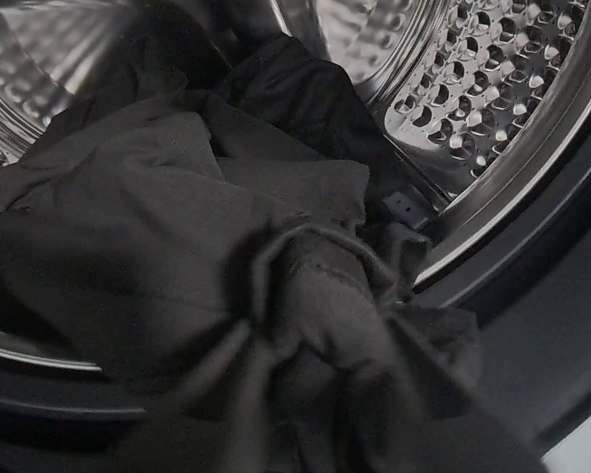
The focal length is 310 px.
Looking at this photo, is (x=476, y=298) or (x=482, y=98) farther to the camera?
(x=482, y=98)

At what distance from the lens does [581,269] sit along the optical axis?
8.7 cm

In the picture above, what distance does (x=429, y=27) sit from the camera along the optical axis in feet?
0.83

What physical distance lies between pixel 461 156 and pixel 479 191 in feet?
0.41

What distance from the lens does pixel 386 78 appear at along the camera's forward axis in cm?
29.9

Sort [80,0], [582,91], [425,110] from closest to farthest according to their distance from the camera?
[582,91], [80,0], [425,110]

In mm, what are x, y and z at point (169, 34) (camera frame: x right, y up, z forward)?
(-99, 145, 187)

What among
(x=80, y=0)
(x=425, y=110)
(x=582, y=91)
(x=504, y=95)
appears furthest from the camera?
(x=425, y=110)

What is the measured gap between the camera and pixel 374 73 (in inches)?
11.68

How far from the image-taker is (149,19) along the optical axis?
17.5 cm

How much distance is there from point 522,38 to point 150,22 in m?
0.30

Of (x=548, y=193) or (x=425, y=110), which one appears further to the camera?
(x=425, y=110)

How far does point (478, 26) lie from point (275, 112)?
20.9 centimetres

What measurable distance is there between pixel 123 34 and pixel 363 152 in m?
0.20

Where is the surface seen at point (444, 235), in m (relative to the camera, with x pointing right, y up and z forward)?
(0.064, -0.002, 0.125)

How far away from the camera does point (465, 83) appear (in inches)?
8.90

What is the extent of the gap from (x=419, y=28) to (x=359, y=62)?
79 millimetres

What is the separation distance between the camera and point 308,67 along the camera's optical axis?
201 mm

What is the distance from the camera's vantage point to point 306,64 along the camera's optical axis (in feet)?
0.66

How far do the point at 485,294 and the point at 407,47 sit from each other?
288 mm

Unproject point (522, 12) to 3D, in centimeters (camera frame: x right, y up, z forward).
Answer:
(18.8, 17.1, 16.2)

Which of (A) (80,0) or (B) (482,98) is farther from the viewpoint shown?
(B) (482,98)

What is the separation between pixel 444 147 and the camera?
245mm
